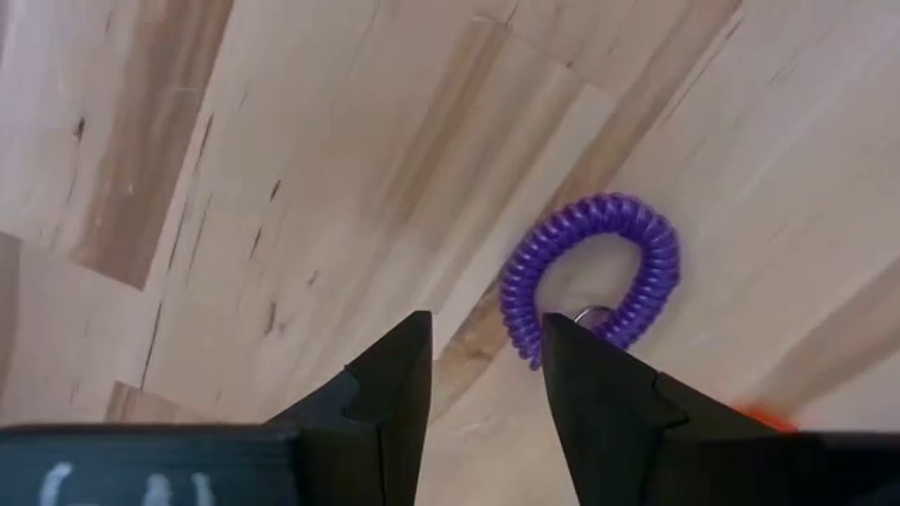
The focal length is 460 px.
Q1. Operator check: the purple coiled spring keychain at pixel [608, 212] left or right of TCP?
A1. right

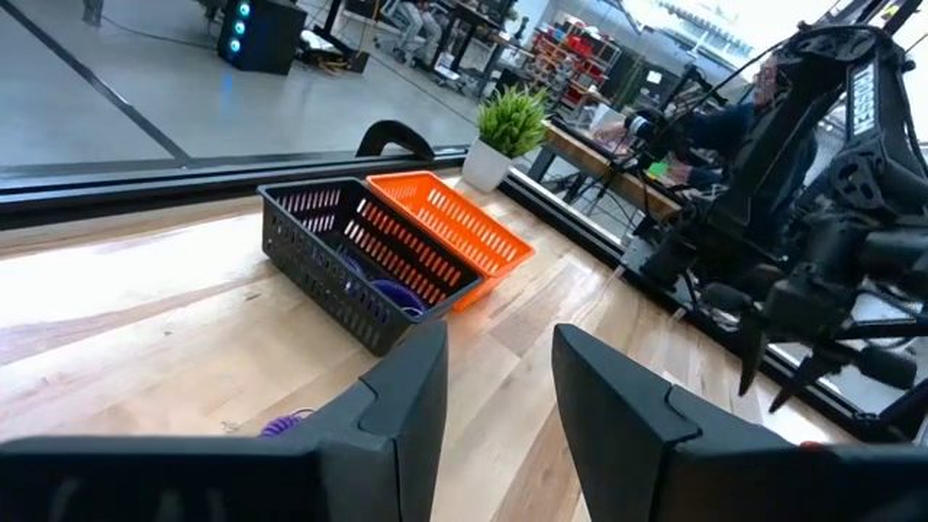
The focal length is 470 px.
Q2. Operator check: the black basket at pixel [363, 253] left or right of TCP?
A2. left

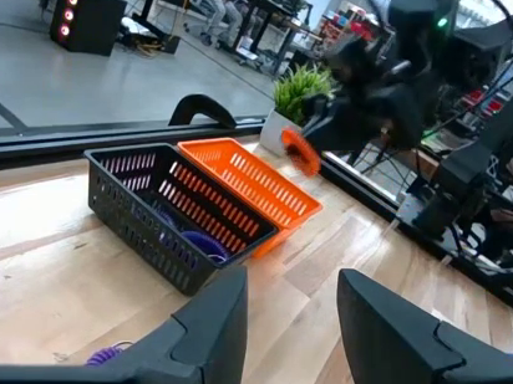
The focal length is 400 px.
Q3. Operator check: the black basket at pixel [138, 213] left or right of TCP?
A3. left

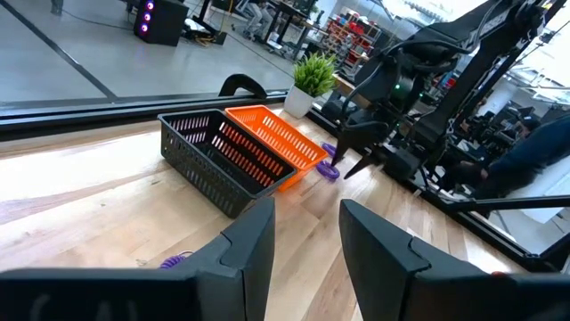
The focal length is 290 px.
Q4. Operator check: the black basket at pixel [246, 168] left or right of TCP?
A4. left

